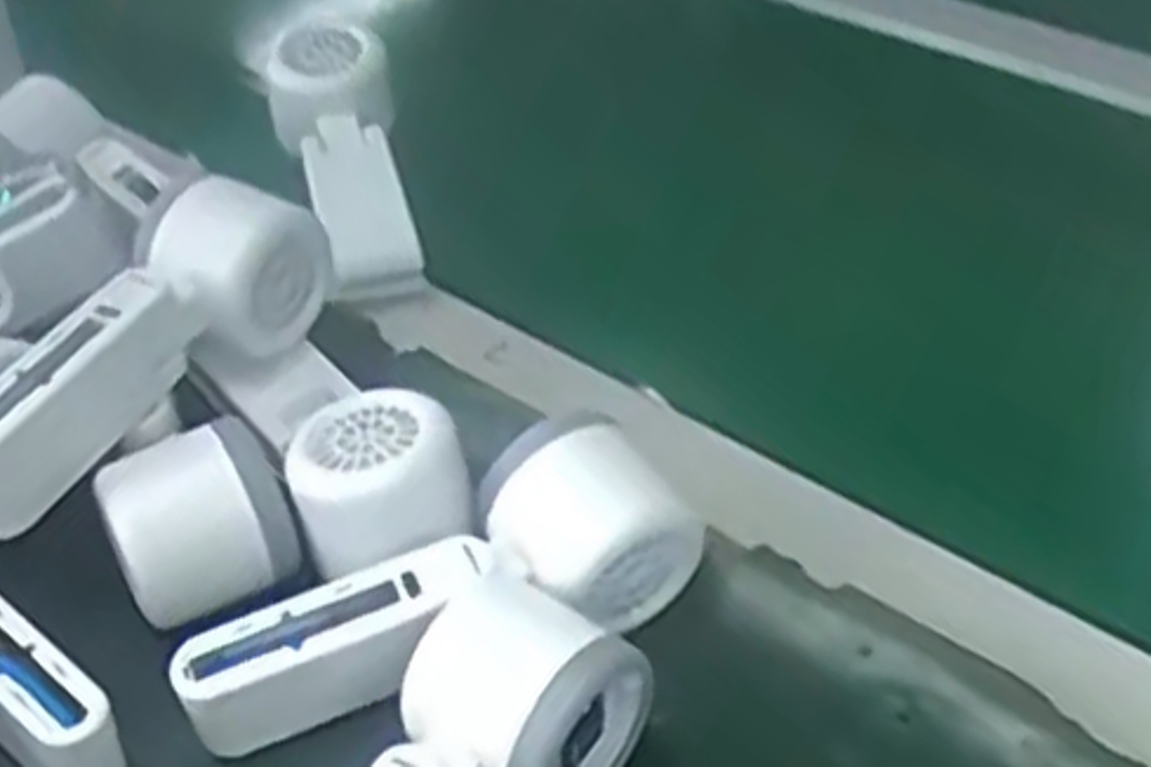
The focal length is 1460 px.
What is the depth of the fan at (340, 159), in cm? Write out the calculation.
Opposite edges: (316, 18), (368, 299)
Actual span ≈ 12.5 cm
Span in pixels = √((368 − 316)² + (299 − 18)²) = 286 px
Depth = focal length × actual span / span in pixels = 1460 × 12.5 / 286 = 63.8 cm
